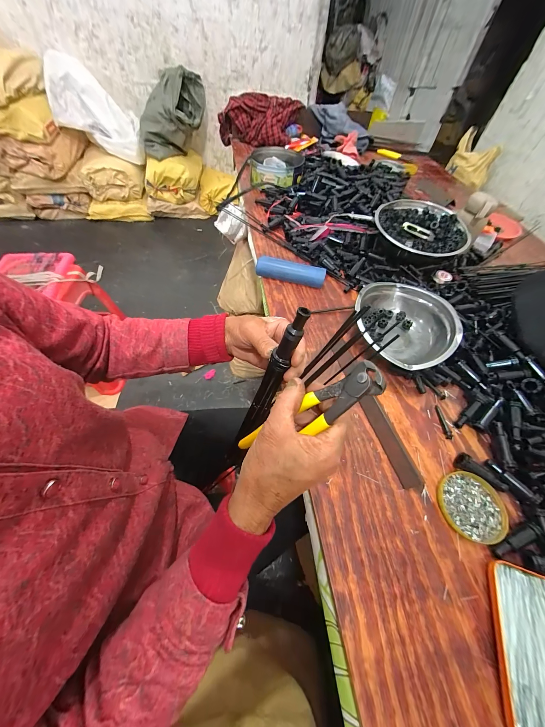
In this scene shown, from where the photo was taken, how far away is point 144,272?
175.2 cm

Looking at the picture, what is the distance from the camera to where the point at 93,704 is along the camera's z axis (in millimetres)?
176

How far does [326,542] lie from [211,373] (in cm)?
107.5

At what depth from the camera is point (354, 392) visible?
0.697 ft

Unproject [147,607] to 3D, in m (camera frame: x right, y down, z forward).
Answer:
(-0.102, 0.201, 0.206)

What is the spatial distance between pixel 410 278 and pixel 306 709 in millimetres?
808

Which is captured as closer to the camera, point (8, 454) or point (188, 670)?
point (8, 454)

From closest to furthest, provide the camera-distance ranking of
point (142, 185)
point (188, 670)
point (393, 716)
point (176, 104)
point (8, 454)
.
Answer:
point (8, 454) < point (188, 670) < point (393, 716) < point (176, 104) < point (142, 185)

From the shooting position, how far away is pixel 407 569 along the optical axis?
30.8cm

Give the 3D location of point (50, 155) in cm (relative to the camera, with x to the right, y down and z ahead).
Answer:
(-153.8, -144.0, 170.7)

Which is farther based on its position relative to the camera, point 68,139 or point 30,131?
point 68,139

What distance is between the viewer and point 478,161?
5.335 feet

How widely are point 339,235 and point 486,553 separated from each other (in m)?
0.703

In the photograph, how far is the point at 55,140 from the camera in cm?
173.6

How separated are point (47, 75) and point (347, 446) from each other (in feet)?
9.679

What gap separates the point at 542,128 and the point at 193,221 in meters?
2.382

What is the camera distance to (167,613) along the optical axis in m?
0.192

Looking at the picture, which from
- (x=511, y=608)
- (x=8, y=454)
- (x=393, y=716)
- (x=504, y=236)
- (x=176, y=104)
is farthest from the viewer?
(x=176, y=104)

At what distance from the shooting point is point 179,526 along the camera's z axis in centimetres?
39.9

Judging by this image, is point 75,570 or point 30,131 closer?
point 75,570

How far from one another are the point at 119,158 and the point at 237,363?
2017 millimetres

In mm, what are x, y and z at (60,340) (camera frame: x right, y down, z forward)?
(-231, -25, 270)

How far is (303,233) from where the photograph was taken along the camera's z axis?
0.690 m
